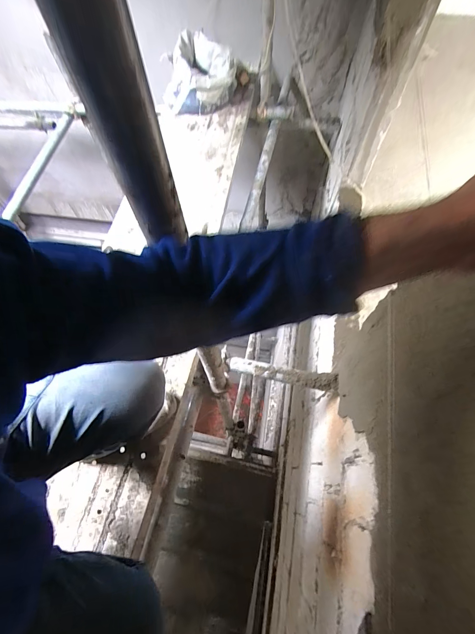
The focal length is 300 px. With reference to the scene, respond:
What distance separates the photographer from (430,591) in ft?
1.053

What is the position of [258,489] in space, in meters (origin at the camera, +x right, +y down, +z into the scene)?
(0.120, 1.058, 1.762)

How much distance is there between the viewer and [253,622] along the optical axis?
4.983ft

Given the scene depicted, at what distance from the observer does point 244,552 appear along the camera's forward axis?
1.621 m

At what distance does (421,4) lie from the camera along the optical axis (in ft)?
3.354

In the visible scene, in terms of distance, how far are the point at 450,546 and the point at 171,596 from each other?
181.4 centimetres

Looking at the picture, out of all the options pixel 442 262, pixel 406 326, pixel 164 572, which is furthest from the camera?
pixel 164 572

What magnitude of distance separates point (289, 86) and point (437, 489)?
7.695 ft

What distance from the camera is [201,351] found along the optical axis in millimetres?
623

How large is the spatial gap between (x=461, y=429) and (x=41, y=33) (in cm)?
230.7

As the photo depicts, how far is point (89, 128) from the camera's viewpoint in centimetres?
184.7

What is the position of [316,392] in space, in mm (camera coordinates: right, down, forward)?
(330, 330, 1279)

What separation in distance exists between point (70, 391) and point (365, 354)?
594 mm

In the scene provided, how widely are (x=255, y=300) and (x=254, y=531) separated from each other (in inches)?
74.96

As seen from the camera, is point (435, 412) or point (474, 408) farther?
point (435, 412)

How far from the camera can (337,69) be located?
73.30 inches

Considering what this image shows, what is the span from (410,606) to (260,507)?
1.592 m

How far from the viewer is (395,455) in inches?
18.21

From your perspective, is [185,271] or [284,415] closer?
[185,271]

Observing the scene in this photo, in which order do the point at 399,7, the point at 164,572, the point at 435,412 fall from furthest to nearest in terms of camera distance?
the point at 164,572 → the point at 399,7 → the point at 435,412

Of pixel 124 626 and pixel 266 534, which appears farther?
pixel 266 534

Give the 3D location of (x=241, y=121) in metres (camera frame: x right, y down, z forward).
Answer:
(0.012, -0.895, 1.505)

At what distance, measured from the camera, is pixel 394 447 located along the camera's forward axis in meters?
0.473
